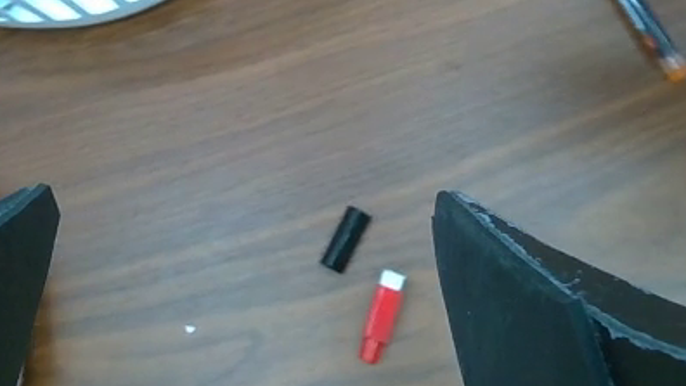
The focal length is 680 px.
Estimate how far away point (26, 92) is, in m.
0.379
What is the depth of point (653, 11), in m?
0.321
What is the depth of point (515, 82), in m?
0.325
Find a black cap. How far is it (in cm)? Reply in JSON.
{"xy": [355, 220], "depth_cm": 31.4}
